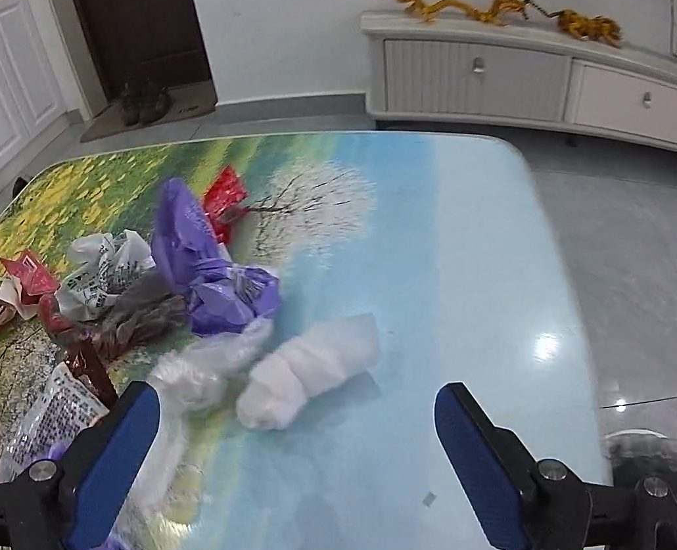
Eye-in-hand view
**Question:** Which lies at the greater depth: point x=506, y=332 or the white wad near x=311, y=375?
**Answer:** As for point x=506, y=332 and the white wad near x=311, y=375, the farther away is point x=506, y=332.

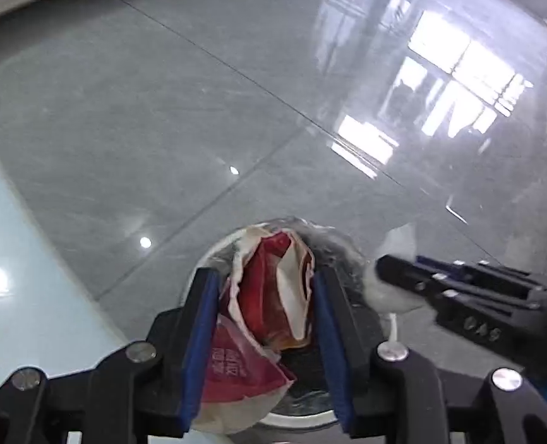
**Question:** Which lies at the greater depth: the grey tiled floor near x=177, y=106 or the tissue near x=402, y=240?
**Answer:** As for the grey tiled floor near x=177, y=106 and the tissue near x=402, y=240, the farther away is the grey tiled floor.

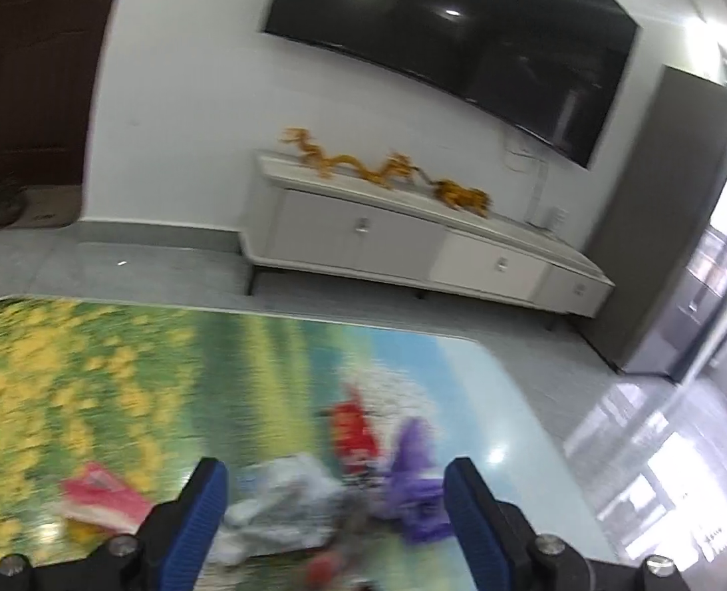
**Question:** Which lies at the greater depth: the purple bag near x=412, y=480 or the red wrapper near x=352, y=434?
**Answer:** As for the purple bag near x=412, y=480 and the red wrapper near x=352, y=434, the farther away is the red wrapper.

